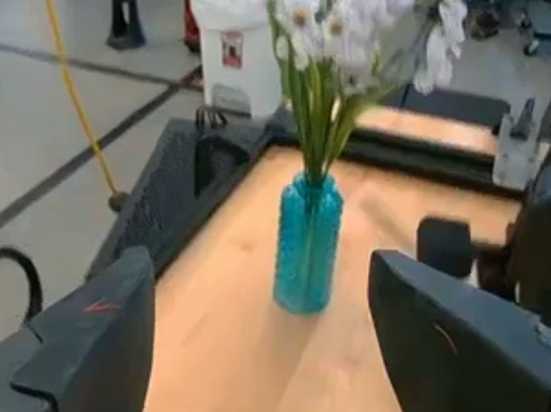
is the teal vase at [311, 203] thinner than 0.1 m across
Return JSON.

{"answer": true}

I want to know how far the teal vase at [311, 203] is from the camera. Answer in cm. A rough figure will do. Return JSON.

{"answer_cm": 51}

